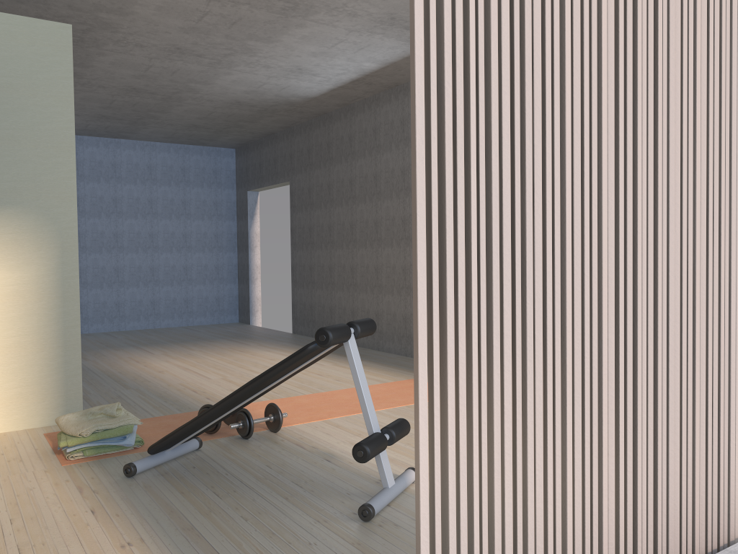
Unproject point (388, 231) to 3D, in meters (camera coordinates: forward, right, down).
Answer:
(6.73, 0.21, -0.48)

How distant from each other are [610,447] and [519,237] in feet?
1.80

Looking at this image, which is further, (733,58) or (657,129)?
(733,58)

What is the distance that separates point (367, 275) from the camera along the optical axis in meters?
7.10

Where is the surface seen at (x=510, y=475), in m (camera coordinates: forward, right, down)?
(1.25, 0.28, 0.39)

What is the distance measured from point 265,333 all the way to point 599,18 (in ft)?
25.1

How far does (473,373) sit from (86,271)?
8.84m

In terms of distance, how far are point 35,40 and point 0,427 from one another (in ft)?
7.75

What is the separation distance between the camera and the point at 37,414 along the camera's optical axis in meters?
3.96

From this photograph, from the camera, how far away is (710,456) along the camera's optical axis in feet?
5.42

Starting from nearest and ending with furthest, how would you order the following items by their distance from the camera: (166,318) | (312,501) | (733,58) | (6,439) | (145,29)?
(733,58) < (312,501) < (6,439) < (145,29) < (166,318)

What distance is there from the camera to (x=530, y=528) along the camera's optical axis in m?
1.28

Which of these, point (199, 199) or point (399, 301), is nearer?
point (399, 301)

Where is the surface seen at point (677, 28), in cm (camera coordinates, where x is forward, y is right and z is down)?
(154, 74, -60)

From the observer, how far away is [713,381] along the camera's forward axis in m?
1.66

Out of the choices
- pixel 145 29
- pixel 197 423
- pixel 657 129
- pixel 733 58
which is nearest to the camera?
pixel 657 129

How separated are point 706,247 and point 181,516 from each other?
214cm

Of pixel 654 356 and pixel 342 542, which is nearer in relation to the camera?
pixel 654 356

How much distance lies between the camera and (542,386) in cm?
129

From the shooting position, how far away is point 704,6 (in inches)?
62.9

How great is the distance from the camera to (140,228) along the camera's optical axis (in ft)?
30.8

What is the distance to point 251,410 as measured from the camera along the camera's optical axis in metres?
4.33

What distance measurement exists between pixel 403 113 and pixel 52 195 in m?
3.58
